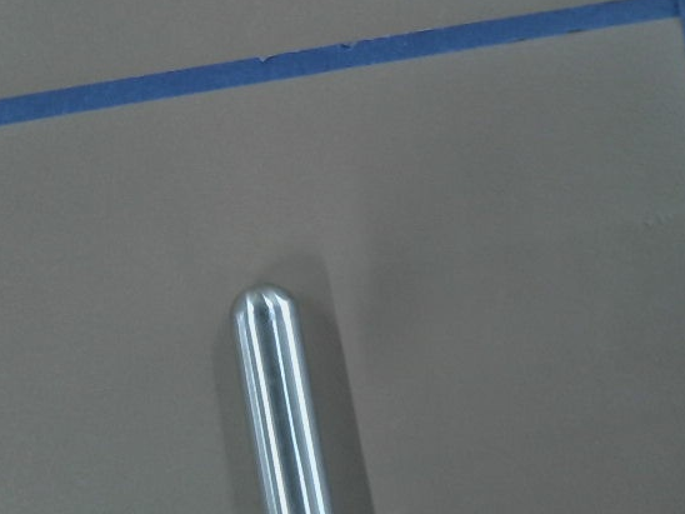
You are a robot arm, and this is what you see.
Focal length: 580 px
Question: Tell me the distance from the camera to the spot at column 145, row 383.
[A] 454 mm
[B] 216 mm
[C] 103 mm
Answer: B

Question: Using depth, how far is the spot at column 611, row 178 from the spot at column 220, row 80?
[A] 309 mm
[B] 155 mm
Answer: B

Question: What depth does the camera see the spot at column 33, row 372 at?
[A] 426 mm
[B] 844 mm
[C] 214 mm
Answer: C

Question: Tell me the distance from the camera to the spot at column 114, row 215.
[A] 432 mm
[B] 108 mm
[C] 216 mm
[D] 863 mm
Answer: C

